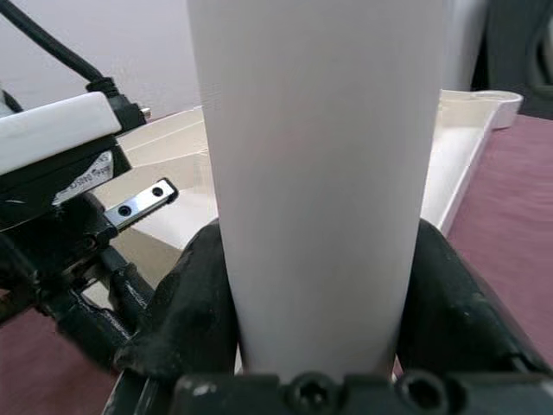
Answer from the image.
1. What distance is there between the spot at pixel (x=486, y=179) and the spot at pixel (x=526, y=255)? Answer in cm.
10.7 cm
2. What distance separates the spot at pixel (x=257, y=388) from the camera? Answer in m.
0.054 m
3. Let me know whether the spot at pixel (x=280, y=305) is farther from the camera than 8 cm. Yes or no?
no
